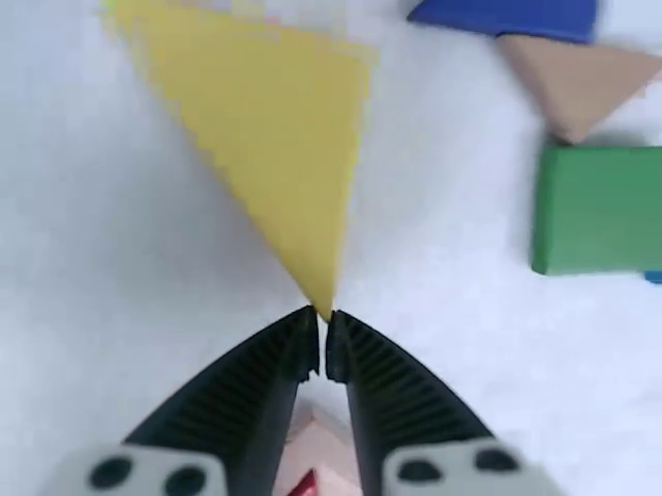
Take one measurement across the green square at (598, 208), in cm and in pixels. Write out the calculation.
Real size: about 4.0 cm
Opposite edges: (595, 272), (601, 147)
Size in pixels = sqrt((601 - 595)^2 + (272 - 147)^2) = 125 px
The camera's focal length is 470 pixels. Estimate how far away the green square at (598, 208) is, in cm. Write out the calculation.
Distance from the camera = focal length * real size / size in pixels = 470 * 4.0 / 125 = 15.0 cm
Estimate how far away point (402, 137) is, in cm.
13.6
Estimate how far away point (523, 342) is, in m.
0.158
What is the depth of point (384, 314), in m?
0.149
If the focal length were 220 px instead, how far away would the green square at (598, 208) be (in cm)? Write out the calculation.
Distance from the camera = focal length * real size / size in pixels = 220 * 4.0 / 125 = 7.0 cm
